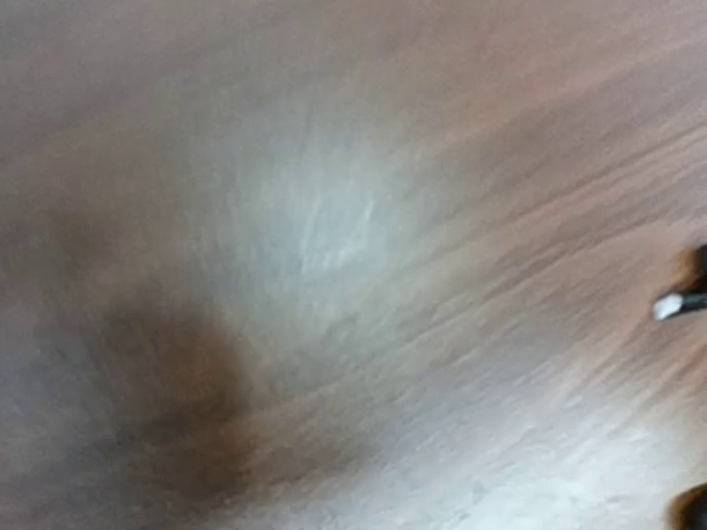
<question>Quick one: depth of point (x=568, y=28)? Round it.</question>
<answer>16 cm.</answer>
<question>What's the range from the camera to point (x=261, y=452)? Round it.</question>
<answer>14 cm.</answer>
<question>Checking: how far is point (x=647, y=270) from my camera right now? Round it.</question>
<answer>16 cm.</answer>
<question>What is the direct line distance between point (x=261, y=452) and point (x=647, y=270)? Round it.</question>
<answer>12 cm.</answer>
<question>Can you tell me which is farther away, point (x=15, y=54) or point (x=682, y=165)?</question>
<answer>Point (x=682, y=165).</answer>
